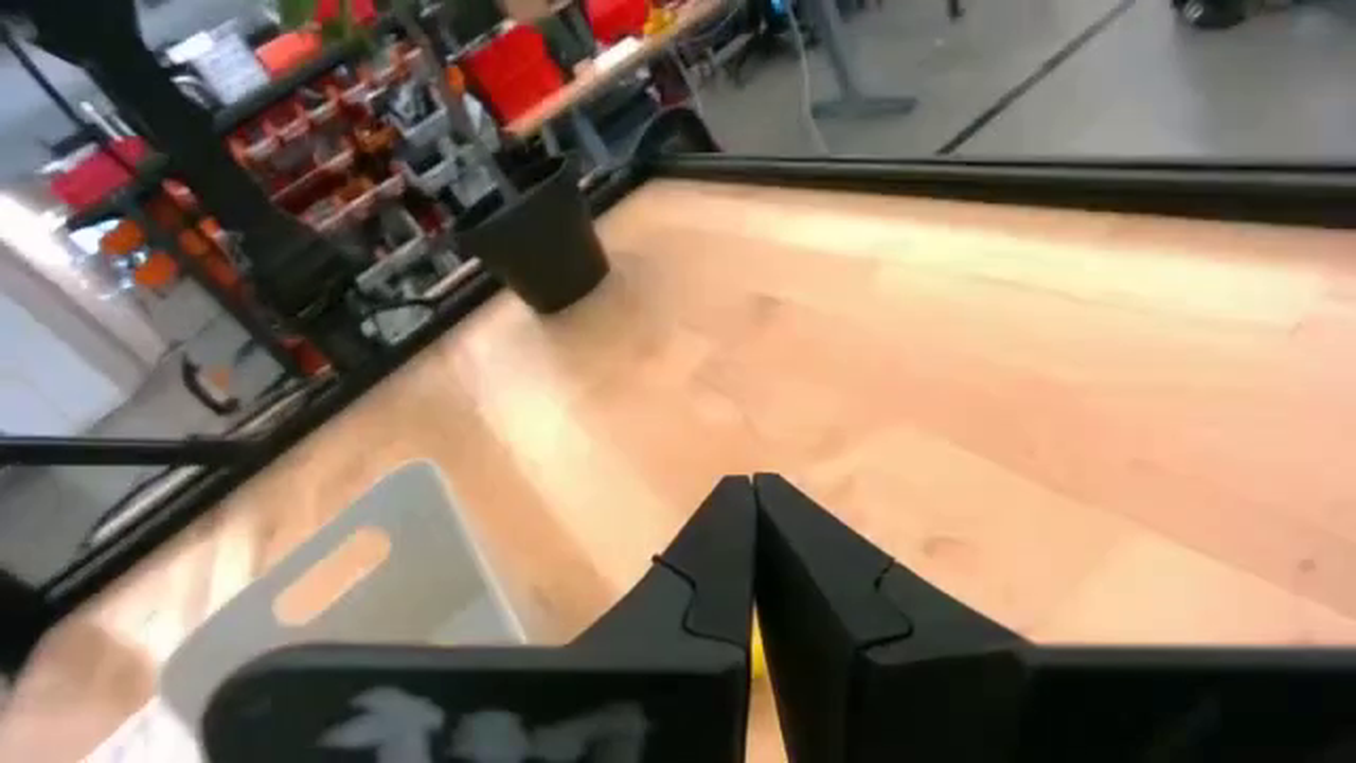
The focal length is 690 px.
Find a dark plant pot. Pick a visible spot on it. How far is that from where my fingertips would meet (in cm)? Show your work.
Where the fingertips would meet: pixel (748, 503), depth ≈ 10.9 cm
Dark plant pot: pixel (534, 242), depth ≈ 54.1 cm
Ahead = object depth - fingertip depth = 54.1 - 10.9 = 43.2 cm
Right of the fingertips ≈ -12.7 cm
Down from the fingertips ≈ -13.2 cm
Straight-line distance = sqrt(ahead^2 + right^2 + down^2) = sqrt(43.2^2 + (-12.7)^2 + (-13.2)^2) = 46.9 cm
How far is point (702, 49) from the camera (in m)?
4.511
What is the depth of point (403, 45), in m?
2.069
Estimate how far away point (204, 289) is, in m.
2.454
